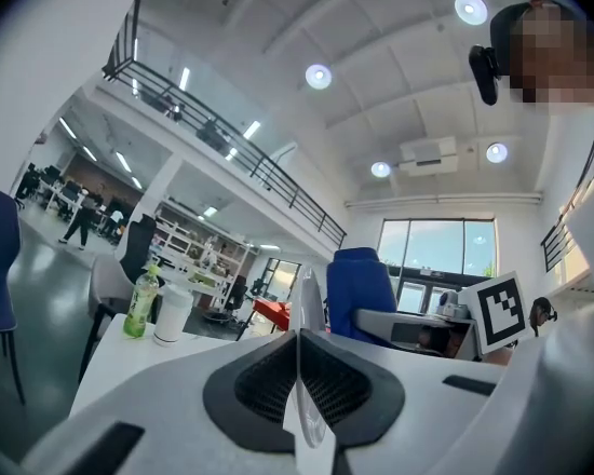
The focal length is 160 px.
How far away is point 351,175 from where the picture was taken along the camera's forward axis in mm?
6181

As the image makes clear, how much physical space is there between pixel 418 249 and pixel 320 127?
16.144ft

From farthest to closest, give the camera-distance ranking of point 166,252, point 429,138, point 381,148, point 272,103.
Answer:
point 381,148 > point 272,103 > point 429,138 > point 166,252

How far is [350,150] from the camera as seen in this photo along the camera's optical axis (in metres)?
5.298

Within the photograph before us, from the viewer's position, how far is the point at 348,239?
618.1 centimetres

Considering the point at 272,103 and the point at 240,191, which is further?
the point at 272,103

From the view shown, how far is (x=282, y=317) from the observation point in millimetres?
1873

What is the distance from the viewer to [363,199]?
6.331 metres

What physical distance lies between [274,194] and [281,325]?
3.376 metres

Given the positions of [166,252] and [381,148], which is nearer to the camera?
[166,252]

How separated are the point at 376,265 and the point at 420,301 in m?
5.118

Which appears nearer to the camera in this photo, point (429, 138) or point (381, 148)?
point (429, 138)

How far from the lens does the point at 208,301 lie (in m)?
3.171

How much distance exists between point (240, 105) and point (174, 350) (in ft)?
21.346

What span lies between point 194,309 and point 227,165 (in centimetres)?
287.7

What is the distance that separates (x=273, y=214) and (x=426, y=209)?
491.2 centimetres

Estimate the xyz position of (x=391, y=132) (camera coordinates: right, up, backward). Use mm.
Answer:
(2829, 3213, -4151)

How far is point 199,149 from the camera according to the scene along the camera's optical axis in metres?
2.628

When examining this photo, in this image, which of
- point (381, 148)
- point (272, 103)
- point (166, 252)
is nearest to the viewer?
point (166, 252)

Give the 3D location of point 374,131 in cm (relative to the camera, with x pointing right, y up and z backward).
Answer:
(236.1, 330.2, -436.5)

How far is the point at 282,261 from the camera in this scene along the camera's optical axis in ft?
25.012

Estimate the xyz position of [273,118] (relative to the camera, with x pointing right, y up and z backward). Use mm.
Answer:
(-642, 3438, -4160)

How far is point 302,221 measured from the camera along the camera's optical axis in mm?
4397
